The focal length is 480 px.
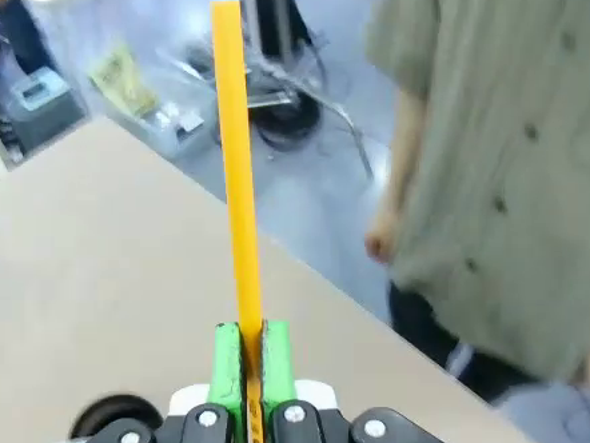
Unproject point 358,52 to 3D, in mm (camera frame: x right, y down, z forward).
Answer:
(349, -900, 2474)

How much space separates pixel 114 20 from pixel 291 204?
2222mm

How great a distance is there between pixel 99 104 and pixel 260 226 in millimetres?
974

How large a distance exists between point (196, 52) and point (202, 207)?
189.8cm

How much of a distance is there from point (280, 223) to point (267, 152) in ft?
1.254

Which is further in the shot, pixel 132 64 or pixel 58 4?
pixel 132 64

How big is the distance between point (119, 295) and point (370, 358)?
0.287 metres

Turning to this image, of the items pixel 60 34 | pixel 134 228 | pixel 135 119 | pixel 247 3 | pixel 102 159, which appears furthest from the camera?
pixel 247 3

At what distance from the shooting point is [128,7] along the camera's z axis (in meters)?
3.175

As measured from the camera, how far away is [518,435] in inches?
15.58

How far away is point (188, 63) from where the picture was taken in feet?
7.409

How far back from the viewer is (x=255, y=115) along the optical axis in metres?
2.059

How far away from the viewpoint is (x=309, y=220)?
67.75 inches

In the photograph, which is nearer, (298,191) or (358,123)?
(298,191)

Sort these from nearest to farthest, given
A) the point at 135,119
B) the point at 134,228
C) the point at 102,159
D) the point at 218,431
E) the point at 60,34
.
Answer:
1. the point at 218,431
2. the point at 134,228
3. the point at 102,159
4. the point at 60,34
5. the point at 135,119

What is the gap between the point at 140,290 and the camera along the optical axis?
1.735 ft

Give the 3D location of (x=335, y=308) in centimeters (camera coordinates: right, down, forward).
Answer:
(4.4, 9.2, 50.5)

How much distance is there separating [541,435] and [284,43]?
1.574m

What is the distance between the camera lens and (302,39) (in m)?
2.335

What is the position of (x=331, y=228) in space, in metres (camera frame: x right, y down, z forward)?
(0.129, 0.025, 1.692)

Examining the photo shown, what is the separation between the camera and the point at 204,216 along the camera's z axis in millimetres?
600

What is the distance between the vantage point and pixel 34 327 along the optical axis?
49.6 cm

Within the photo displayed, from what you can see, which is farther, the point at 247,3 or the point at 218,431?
the point at 247,3
